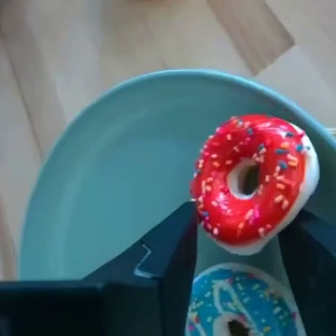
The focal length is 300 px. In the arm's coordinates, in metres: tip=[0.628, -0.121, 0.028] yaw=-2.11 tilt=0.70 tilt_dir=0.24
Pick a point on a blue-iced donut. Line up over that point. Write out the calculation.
Blue-iced donut: pixel (230, 303)
Spot straight below the gripper: (243, 218)
Error right in the picture ≈ -0.004 m
Error up in the picture ≈ -0.029 m
Picture right, in the arm's axes = (cos(yaw), sin(yaw)) = (cos(-2.11), sin(-2.11)) = (-0.513, -0.858)
Picture up, in the arm's axes = (-sin(yaw), cos(yaw)) = (0.858, -0.513)
Move = error right * picture right + error up * picture up = -0.004 * (-0.513, -0.858) + (-0.029) * (0.858, -0.513) = (-0.023, 0.018) m
New position = tip + move = (0.628, -0.121) + (-0.023, 0.018) = (0.605, -0.103) m
Distance to move = sqrt((-0.023)^2 + 0.018^2) = 0.029 m
Lined up to begin with (within 0.02 m)? 0.029 >= 0.02, so no
